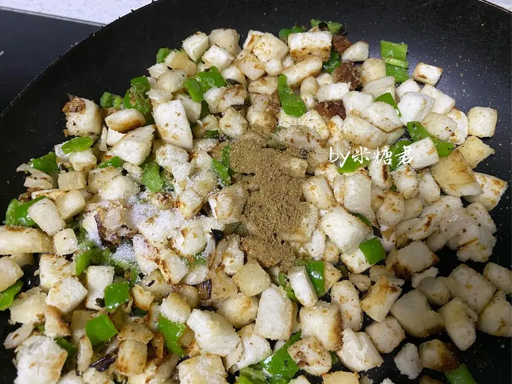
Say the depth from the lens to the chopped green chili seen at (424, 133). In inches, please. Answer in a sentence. The chopped green chili seen at (424, 133) appears at a camera distance of 9.8 in.
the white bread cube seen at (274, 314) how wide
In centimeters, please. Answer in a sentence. The width of the white bread cube seen at (274, 314) is 1.4 cm.
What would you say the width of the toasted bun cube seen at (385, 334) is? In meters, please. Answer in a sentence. The toasted bun cube seen at (385, 334) is approximately 0.016 m in width.
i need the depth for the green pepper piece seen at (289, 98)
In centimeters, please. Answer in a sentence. In this image, the depth of the green pepper piece seen at (289, 98) is roughly 25.8 cm.
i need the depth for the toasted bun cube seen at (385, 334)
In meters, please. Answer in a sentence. The toasted bun cube seen at (385, 334) has a depth from the camera of 0.218 m.
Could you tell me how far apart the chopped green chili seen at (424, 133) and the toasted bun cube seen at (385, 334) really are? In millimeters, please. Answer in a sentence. distance from the chopped green chili seen at (424, 133) to the toasted bun cube seen at (385, 334) is roughly 92 mm
